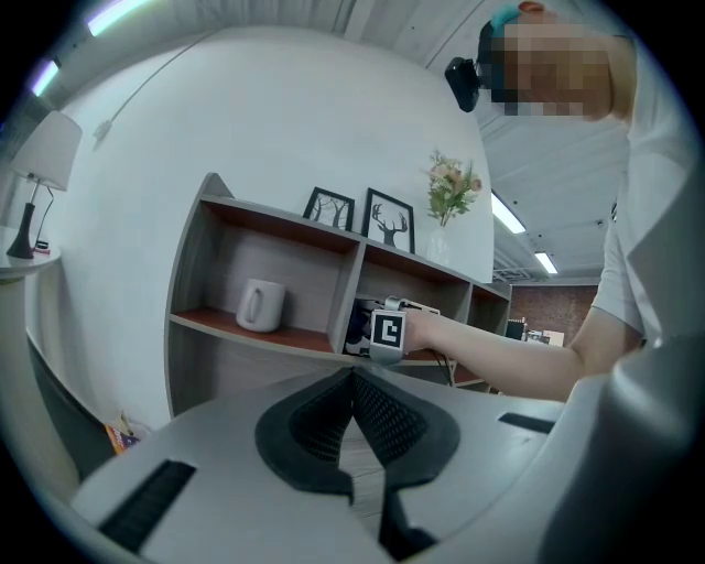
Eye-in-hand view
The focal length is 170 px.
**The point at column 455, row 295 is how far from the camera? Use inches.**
16.5in

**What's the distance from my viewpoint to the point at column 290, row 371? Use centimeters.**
37.5cm

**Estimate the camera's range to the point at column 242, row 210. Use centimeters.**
24.4cm

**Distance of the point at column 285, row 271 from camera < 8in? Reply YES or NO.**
NO

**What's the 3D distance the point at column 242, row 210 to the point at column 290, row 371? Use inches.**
14.8in

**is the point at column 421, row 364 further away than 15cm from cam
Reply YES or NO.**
YES

